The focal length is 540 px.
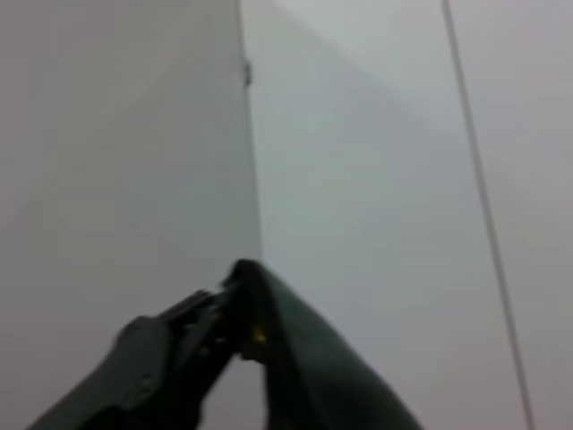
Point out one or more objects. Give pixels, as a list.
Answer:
- dark cloth (313, 377)

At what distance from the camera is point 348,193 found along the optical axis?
724 mm

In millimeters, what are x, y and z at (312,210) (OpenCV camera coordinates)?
(28, -9, 776)

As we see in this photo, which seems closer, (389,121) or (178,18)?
(389,121)

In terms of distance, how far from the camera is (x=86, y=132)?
767mm

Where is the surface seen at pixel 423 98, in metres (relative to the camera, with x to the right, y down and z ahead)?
(0.156, -0.139, 0.647)

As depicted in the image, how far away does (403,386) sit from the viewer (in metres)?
0.64

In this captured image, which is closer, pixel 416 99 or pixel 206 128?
pixel 416 99

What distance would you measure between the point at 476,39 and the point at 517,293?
0.28m

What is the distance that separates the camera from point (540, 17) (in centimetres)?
54.2

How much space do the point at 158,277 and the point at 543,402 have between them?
1.657ft

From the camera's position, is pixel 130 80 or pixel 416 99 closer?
pixel 416 99

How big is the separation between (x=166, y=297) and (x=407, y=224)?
0.35 m

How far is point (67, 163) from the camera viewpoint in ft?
2.46

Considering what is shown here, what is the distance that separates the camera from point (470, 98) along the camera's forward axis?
1.973 feet

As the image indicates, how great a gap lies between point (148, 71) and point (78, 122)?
0.450 ft

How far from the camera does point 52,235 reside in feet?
2.36

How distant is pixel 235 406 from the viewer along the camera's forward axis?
2.545 feet
